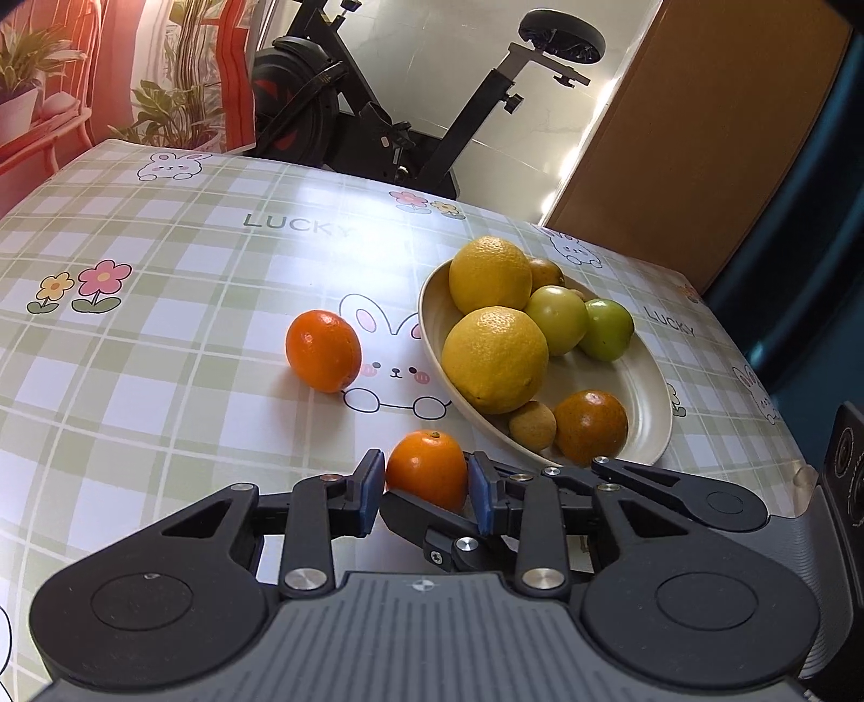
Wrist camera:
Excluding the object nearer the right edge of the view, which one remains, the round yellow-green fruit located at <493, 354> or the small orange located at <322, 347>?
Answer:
The small orange.
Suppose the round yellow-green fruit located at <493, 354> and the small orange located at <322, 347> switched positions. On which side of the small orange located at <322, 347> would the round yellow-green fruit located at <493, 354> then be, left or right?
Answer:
Left.
